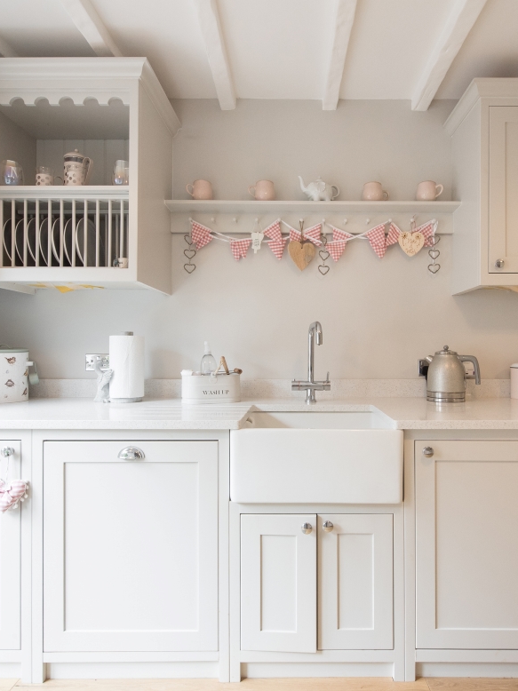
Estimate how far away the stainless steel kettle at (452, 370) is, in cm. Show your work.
Endpoints: (419, 372), (480, 372)
True span ≈ 25.8 cm
Span in the image = 480 - 419 = 61 px
Focal length ≈ 530 px
Depth = focal length * true span / span in the image = 530 * 25.8 / 61 = 224.2 cm
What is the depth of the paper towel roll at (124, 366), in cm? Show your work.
Endpoints: (126, 332), (126, 401)
True span ≈ 29.1 cm
Span in the image = 401 - 332 = 69 px
Depth = focal length * true span / span in the image = 530 * 29.1 / 69 = 223.5 cm
